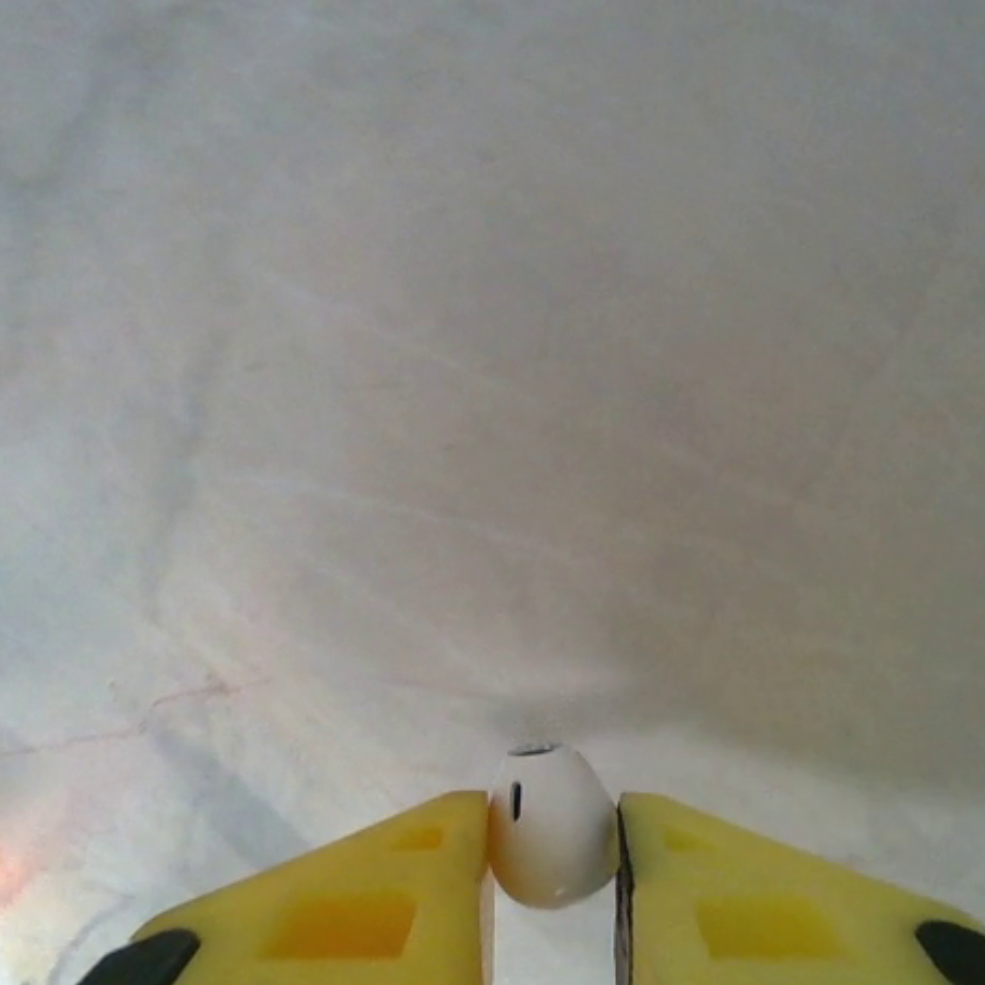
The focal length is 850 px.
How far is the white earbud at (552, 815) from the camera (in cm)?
8.0
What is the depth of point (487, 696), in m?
0.113
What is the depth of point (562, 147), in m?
0.071
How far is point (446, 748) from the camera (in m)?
0.124
